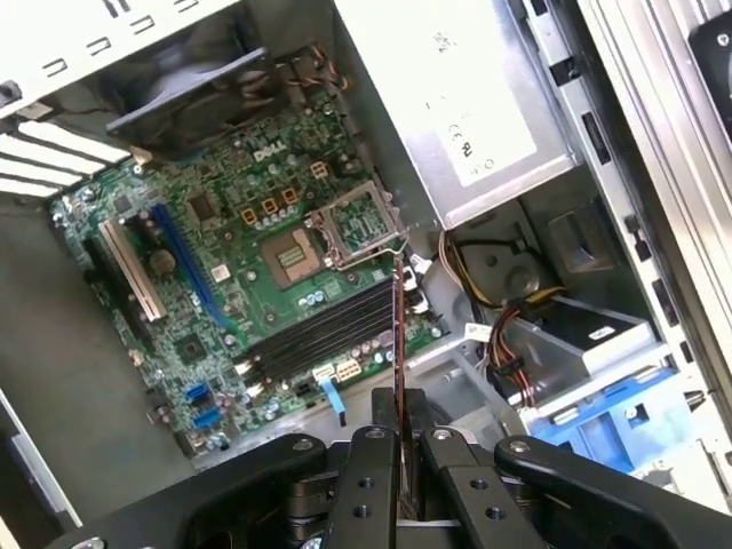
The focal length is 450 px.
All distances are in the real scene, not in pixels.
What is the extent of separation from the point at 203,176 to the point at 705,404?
369 mm

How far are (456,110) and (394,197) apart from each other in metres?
0.125

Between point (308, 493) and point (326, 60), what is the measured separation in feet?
0.897

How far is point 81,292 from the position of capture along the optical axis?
0.359 meters

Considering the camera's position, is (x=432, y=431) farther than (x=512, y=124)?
No

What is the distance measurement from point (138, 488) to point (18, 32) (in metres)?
0.368

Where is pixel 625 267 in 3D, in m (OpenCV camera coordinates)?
(0.141, -0.007, 0.246)

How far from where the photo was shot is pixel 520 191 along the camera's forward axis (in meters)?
0.233

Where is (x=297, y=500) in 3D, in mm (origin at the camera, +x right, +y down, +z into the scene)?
(-16, 51, 104)

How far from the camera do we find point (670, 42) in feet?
1.256

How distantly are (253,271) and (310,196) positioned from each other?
3.06 inches

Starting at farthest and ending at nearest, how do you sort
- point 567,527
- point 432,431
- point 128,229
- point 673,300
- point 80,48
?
point 128,229 > point 673,300 > point 80,48 > point 432,431 > point 567,527

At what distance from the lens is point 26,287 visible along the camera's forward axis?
30.7 cm

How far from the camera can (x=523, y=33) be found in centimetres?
22.4

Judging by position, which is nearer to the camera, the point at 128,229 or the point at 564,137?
the point at 564,137

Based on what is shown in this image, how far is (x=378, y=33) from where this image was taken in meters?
0.223

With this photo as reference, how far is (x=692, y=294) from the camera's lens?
22.6 cm

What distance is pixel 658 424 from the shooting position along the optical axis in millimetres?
236

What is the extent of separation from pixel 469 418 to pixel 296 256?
18.7 cm

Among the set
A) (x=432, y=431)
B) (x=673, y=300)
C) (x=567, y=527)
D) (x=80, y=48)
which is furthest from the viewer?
(x=673, y=300)

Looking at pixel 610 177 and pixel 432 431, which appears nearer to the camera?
pixel 432 431

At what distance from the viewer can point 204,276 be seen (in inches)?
14.62

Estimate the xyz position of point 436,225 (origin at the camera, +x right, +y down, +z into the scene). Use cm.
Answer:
(3.8, -2.9, 24.6)
